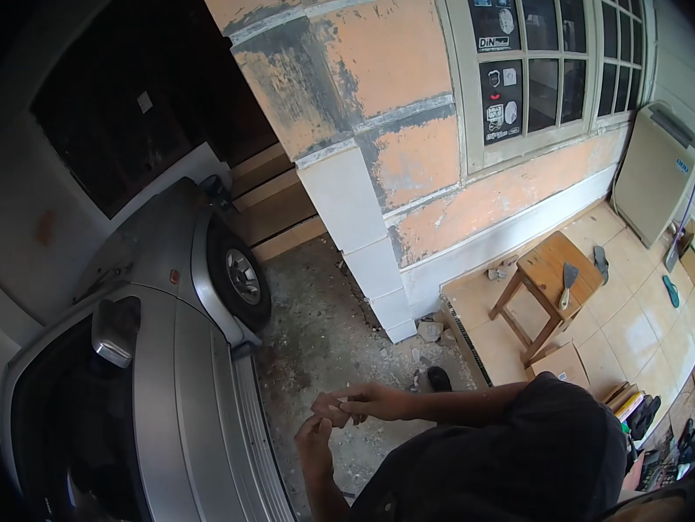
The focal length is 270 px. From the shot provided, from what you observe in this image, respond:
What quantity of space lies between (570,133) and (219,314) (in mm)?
1915

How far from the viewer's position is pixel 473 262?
1.257 metres

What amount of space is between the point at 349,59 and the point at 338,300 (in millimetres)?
1553

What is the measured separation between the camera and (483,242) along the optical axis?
1.159 meters

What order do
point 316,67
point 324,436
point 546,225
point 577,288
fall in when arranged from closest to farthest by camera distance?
point 324,436, point 316,67, point 577,288, point 546,225

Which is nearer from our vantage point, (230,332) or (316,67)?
(316,67)

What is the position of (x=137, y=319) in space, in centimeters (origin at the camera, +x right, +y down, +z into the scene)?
(-77.7, 21.3, 74.0)

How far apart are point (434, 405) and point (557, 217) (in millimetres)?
1487

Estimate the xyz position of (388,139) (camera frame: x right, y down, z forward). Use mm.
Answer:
(108, -331, 666)

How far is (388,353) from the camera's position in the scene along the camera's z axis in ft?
5.064

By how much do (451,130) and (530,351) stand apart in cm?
96.7

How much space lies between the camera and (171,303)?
37.83 inches

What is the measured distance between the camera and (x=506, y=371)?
1.026 metres

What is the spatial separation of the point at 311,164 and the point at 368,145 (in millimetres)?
174

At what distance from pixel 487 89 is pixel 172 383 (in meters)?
1.465

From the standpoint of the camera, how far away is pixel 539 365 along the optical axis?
906 millimetres

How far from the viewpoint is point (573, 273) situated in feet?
2.324

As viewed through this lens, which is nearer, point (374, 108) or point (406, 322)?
point (374, 108)

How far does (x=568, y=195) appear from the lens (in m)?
1.108

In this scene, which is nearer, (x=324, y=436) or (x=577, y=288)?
(x=324, y=436)

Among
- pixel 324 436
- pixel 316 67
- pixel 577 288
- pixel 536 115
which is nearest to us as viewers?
pixel 324 436

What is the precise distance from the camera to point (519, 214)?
108.9 centimetres

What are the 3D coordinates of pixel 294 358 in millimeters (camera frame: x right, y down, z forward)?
(-363, 659, 1698)
